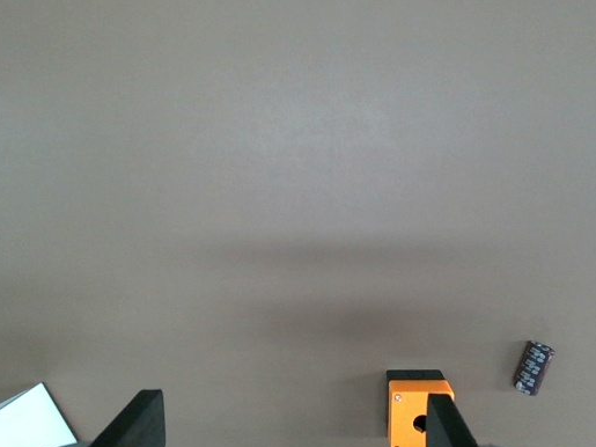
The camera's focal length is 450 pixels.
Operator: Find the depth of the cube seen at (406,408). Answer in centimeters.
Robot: Close to 50.1 cm.
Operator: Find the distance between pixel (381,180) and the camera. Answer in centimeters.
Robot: Close to 53.9 cm.
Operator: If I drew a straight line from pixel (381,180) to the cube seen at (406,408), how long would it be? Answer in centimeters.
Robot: Looks like 27.0 cm.
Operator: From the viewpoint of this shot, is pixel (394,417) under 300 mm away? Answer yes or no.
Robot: No
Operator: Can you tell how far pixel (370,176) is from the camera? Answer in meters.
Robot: It's roughly 0.539 m from the lens.
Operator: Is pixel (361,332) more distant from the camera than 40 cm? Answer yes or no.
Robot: Yes
